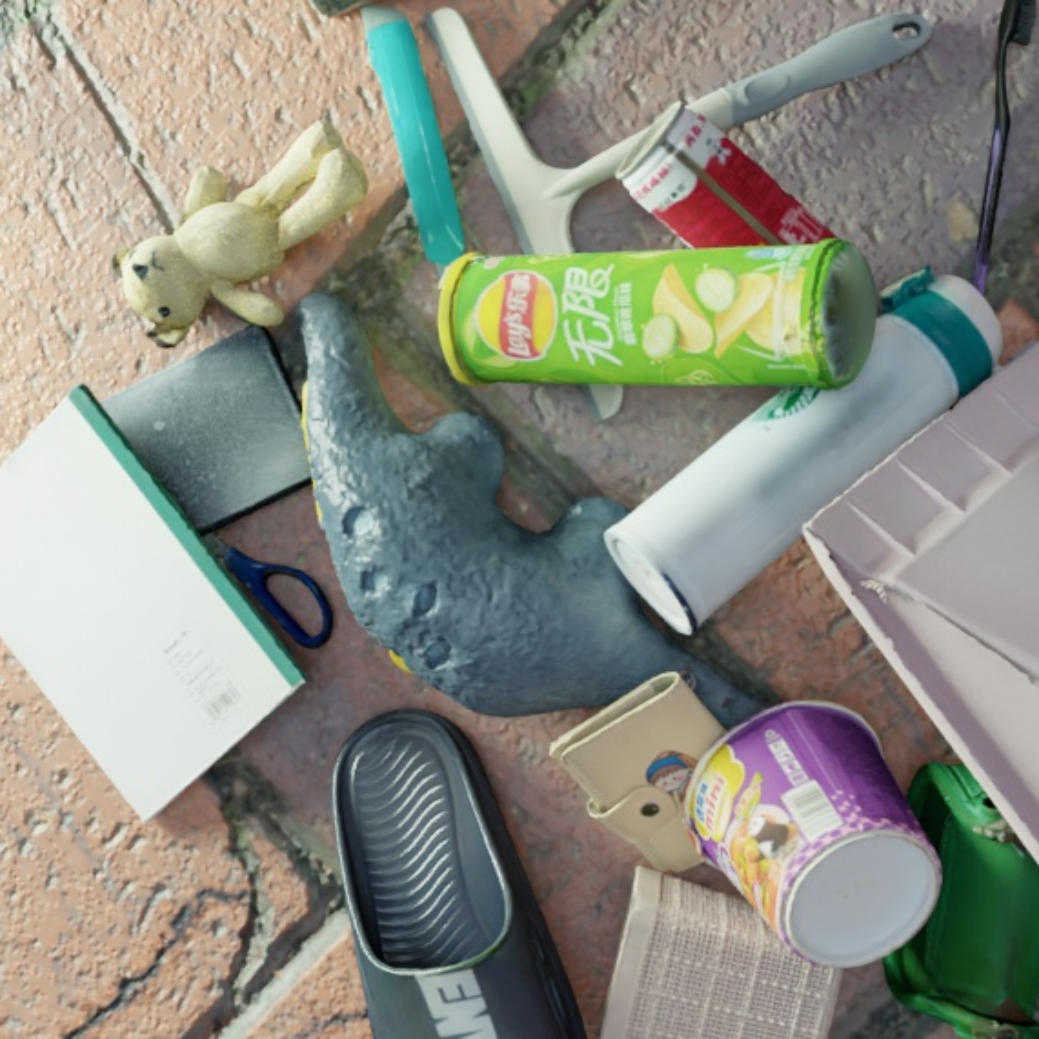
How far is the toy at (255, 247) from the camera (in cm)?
91.7
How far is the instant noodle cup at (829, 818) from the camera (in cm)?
83.3
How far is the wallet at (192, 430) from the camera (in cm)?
94.2
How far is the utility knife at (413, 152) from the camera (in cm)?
92.8
